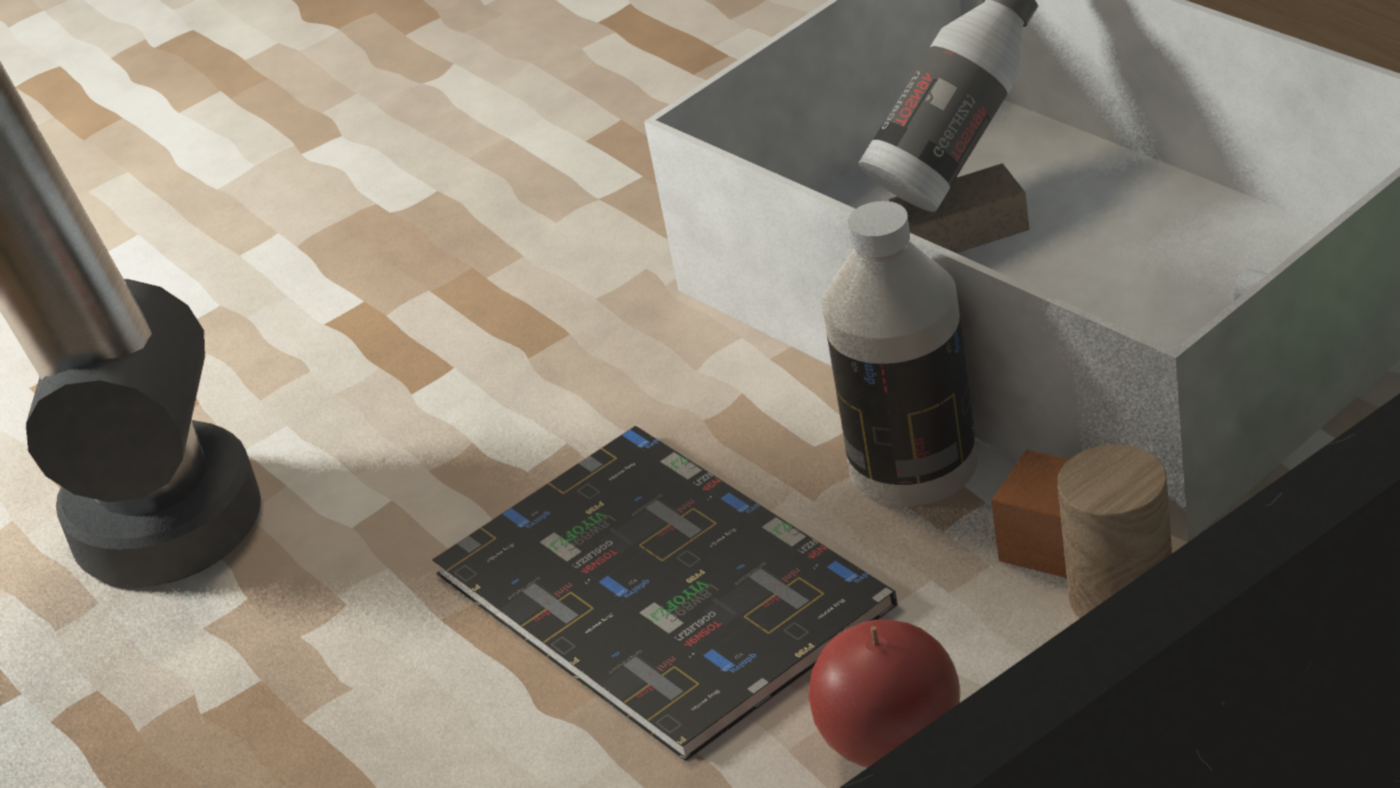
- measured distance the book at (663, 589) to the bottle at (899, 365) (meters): 0.17
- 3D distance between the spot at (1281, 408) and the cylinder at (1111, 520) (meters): 0.15
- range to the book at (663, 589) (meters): 1.44
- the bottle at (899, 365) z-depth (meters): 1.41
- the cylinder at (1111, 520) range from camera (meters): 1.33
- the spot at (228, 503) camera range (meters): 1.52
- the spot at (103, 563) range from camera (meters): 1.51
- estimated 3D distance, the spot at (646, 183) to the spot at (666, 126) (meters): 0.18
